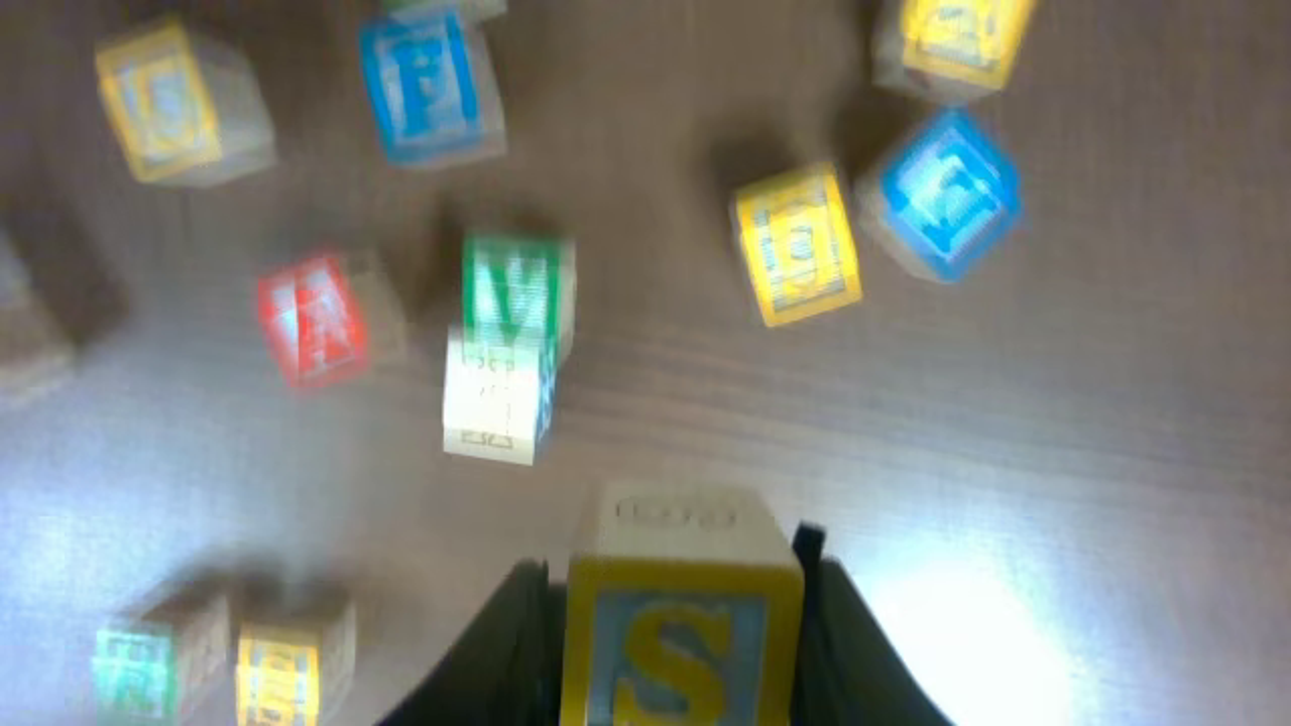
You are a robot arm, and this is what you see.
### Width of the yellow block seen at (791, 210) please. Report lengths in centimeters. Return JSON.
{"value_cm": 3.2}

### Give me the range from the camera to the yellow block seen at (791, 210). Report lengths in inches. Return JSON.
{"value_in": 7.6}

